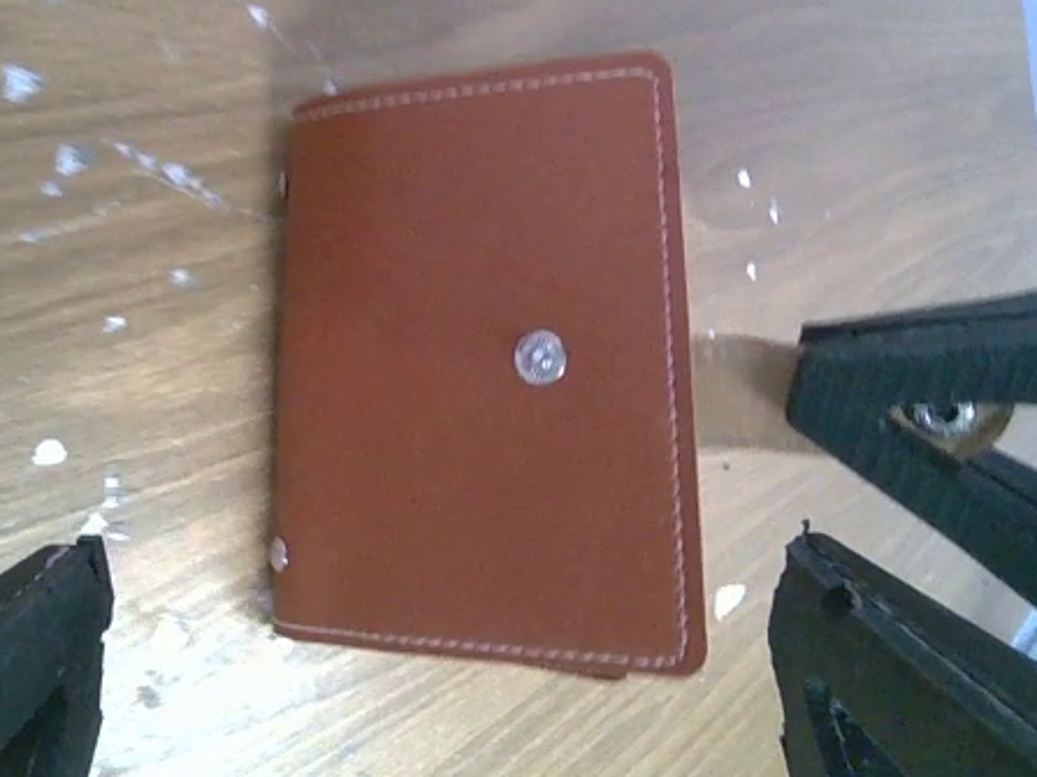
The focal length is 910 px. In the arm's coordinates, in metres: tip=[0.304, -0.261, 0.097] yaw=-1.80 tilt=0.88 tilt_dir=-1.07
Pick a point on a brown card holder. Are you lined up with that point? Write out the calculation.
Brown card holder: pixel (488, 476)
Going straight down, the gripper lands at: (105, 504)
Gap right in the picture ≈ 0.051 m
Gap up in the picture ≈ 0.004 m
Picture right, in the arm's axes = (cos(yaw), sin(yaw)) = (cos(-1.80), sin(-1.80)) = (-0.227, -0.974)
Picture up, in the arm's axes = (-sin(yaw), cos(yaw)) = (0.974, -0.227)
Move = gap right × picture right + gap up × picture up = 0.051 × (-0.227, -0.974) + 0.004 × (0.974, -0.227) = (-0.008, -0.051) m
Target = tip + move = (0.304, -0.261) + (-0.008, -0.051) = (0.296, -0.312) m
Length of the move = √((-0.008)² + (-0.051)²) = 0.052 m
Lined up (within 0.02 m)? 0.052 ≥ 0.02, so no
